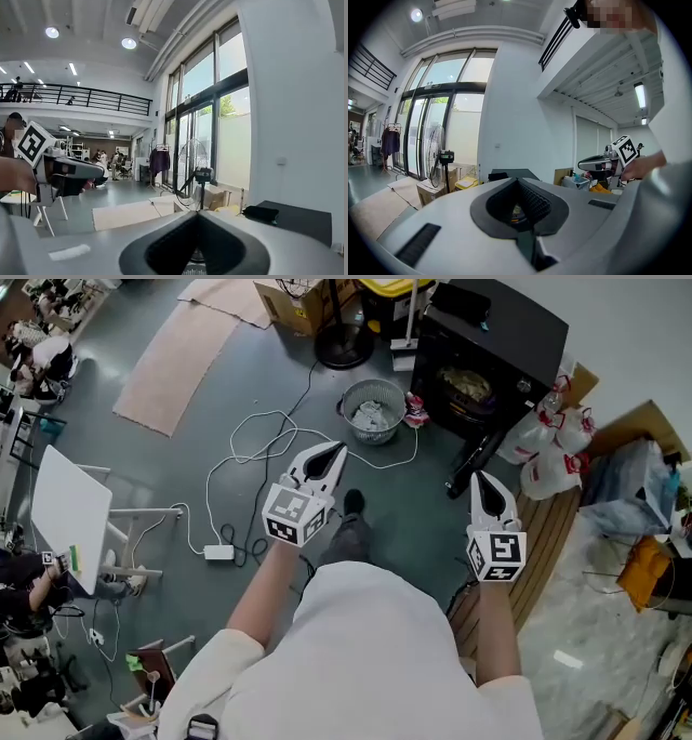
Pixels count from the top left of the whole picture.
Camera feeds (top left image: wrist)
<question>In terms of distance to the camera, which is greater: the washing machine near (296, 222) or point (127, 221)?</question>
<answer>Point (127, 221) is deeper.</answer>
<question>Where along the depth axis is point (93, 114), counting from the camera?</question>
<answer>Somewhere near 14.8 ft.</answer>
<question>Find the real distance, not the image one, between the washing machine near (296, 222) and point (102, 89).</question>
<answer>I'd say 20.6 ft.</answer>
